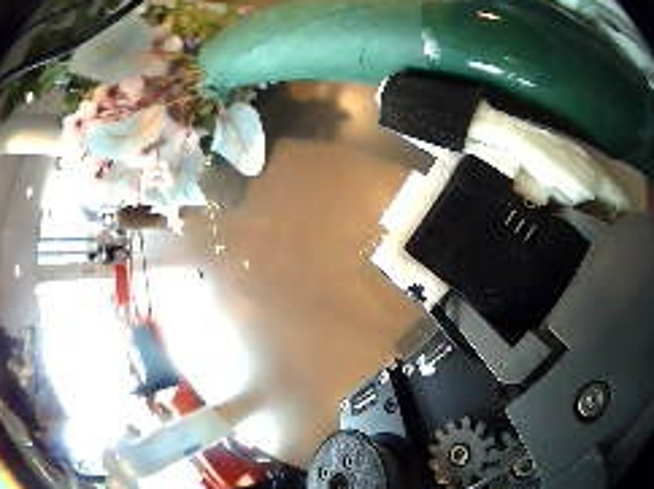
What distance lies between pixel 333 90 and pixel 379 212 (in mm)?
105

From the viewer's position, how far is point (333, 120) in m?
0.137

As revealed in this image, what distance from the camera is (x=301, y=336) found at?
16.2 cm

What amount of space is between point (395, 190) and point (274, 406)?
25.2cm

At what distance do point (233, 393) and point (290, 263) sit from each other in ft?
0.773

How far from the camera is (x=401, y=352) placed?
12.0cm

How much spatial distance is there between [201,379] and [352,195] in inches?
16.17

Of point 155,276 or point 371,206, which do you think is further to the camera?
point 155,276

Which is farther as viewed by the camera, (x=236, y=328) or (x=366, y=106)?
(x=236, y=328)

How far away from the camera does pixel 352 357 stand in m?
0.138

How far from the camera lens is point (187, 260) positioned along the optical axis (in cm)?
27.2

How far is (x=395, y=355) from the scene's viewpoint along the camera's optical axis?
4.80 inches

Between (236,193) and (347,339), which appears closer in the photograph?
(347,339)

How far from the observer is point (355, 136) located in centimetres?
12.9

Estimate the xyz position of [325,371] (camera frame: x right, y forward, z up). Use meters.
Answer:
(-0.001, 0.151, -0.104)

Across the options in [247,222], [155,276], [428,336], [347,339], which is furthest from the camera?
[155,276]

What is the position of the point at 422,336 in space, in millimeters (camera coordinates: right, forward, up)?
(59, 113, -57)

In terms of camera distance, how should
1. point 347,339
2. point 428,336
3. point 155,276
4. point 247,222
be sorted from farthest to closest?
point 155,276 → point 247,222 → point 347,339 → point 428,336

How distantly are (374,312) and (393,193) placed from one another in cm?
7.7

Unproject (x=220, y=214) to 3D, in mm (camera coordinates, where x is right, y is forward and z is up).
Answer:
(-122, 215, 33)

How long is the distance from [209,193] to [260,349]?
0.633 ft

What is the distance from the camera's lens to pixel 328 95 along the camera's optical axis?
13.8cm

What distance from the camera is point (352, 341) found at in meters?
0.138
